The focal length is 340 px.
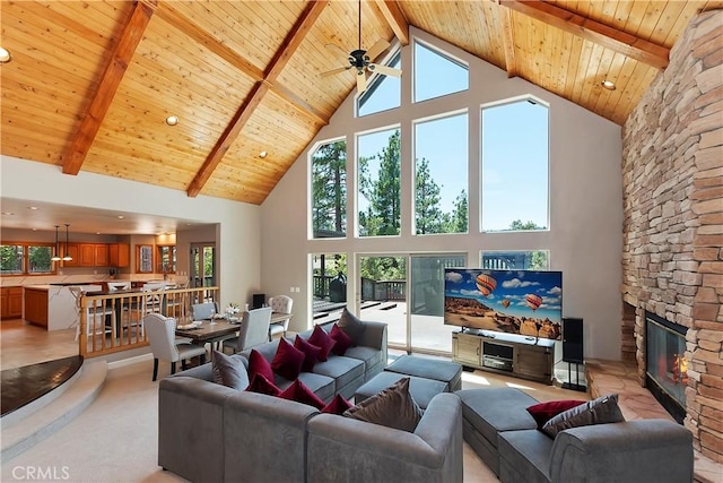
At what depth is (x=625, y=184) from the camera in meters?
4.69

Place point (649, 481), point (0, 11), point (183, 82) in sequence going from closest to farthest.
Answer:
point (649, 481), point (0, 11), point (183, 82)

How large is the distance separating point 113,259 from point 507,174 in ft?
40.0

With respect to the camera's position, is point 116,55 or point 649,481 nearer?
point 649,481

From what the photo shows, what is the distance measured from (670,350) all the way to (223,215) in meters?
7.56

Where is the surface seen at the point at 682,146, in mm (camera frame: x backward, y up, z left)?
(-2871, 806, -2729)

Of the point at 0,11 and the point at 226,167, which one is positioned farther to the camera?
the point at 226,167

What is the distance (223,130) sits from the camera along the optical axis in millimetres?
5977

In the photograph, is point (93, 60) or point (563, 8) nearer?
point (563, 8)

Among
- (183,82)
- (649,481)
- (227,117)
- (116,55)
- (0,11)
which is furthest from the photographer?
(227,117)

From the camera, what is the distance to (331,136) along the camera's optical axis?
742 cm

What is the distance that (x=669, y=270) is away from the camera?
124 inches

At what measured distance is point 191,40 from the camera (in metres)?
4.51

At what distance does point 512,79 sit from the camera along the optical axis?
5.52 metres

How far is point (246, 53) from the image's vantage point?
5090 mm

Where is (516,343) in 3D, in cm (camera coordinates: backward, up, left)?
(-480, -144, -221)

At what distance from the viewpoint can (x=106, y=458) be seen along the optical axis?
9.57ft

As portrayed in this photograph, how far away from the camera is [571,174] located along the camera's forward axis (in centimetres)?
514

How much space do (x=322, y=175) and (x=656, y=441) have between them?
6.81 m

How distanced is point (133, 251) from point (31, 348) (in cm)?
587

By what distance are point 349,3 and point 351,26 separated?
18.7 inches

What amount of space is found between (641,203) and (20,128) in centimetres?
758

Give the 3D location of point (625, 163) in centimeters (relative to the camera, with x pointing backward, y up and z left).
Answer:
(-468, 108, -365)
